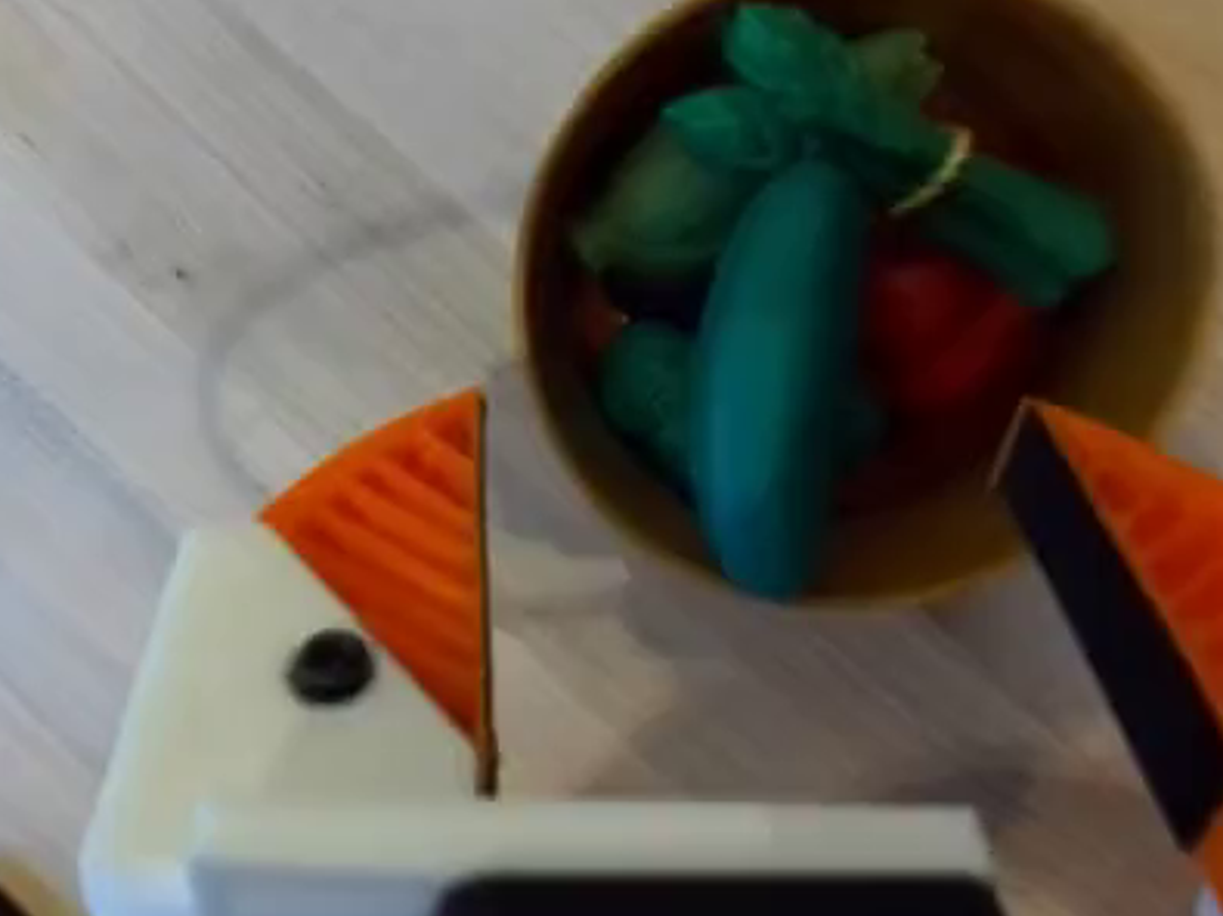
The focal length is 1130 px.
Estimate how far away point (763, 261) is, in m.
0.221
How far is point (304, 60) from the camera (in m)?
0.349
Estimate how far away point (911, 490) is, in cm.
28.6
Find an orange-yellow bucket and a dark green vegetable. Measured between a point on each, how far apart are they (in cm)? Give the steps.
Orange-yellow bucket: pixel (1159, 205), depth ~ 23.5 cm
Dark green vegetable: pixel (778, 391), depth ~ 21.5 cm
Offset across the image ~ 9.3 cm
Depth offset = 23.5 - 21.5 = 2.0 cm
Total distance = sqrt(offset across the image**2 + depth offset**2) = sqrt(9.3**2 + 2.0**2) = 9.5 cm
